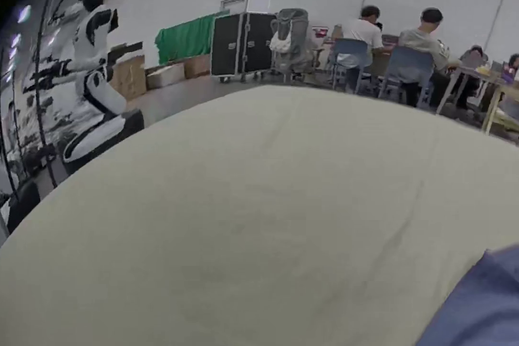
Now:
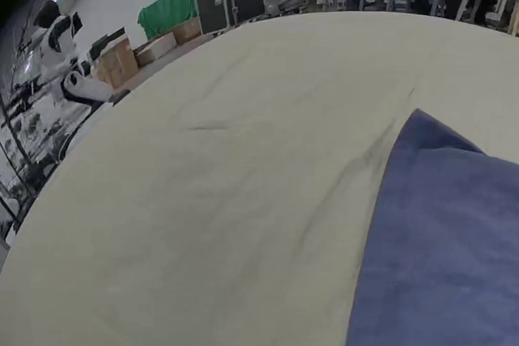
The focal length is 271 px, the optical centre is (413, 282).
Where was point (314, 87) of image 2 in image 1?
[351, 179]
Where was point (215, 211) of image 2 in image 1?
[298, 262]
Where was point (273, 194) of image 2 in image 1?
[342, 260]
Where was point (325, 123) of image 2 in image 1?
[367, 213]
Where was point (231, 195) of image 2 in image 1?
[309, 253]
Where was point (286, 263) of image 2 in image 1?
[360, 304]
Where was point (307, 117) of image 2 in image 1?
[353, 205]
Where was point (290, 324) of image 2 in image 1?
[367, 339]
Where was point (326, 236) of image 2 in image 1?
[383, 292]
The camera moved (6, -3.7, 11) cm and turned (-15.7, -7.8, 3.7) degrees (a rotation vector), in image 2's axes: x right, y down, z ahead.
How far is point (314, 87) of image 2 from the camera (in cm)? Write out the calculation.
Match in image 1: (351, 179)
Lens distortion: too large to triangulate
Estimated depth ≈ 26.3 cm
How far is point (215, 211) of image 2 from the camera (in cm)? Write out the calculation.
Match in image 1: (298, 262)
Lens distortion: too large to triangulate
Estimated depth ≈ 16.6 cm
